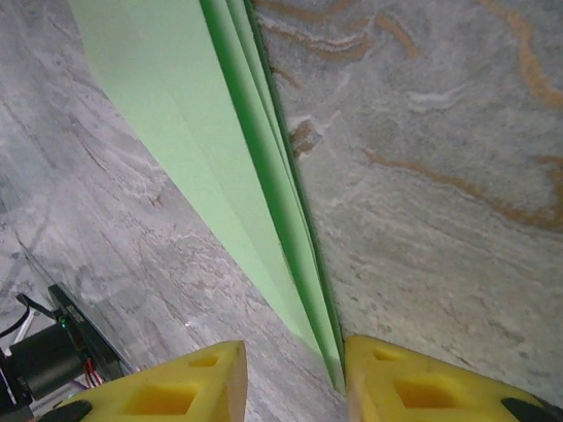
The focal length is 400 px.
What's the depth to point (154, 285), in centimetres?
19.4 centimetres.
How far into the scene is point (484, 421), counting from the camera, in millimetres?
58 millimetres.
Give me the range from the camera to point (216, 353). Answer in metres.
0.083 metres.
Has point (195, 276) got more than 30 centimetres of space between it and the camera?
No.
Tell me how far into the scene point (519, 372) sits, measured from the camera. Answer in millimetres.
64 millimetres.
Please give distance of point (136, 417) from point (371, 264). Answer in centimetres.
4.9 centimetres.
